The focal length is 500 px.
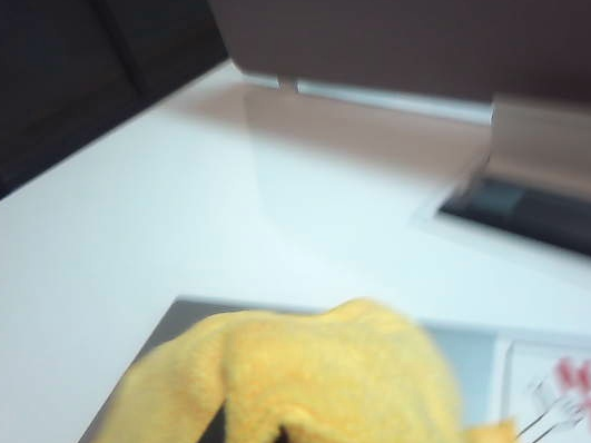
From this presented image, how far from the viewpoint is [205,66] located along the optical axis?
319.2 cm

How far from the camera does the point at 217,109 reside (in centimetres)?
71.4

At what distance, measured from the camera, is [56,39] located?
8.400ft

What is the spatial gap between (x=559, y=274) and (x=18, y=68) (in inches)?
108.06

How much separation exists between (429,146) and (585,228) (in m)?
0.17

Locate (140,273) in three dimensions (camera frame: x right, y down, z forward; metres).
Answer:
(-0.141, 0.047, 0.465)

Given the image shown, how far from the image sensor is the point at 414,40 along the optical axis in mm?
477

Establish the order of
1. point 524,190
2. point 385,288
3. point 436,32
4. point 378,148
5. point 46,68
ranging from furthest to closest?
point 46,68
point 378,148
point 436,32
point 524,190
point 385,288

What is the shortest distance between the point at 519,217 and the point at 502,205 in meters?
0.02

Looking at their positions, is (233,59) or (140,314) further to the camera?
(233,59)

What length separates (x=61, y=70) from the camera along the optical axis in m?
2.62

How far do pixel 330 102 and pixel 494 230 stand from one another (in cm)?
31.1

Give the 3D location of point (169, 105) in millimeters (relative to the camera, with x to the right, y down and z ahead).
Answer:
(-194, -179, 781)

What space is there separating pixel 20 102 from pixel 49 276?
2402mm

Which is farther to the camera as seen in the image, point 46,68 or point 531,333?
point 46,68

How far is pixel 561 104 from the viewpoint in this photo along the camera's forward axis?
0.39 m

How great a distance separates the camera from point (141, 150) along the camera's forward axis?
0.68 m

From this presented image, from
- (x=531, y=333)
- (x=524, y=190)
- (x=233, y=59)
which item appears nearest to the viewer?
(x=531, y=333)

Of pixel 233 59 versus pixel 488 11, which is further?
pixel 233 59

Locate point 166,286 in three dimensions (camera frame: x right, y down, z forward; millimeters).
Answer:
(-111, 56, 438)

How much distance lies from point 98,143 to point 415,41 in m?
0.49

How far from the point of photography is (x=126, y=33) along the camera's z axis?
2.79 metres

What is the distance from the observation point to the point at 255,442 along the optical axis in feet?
0.27
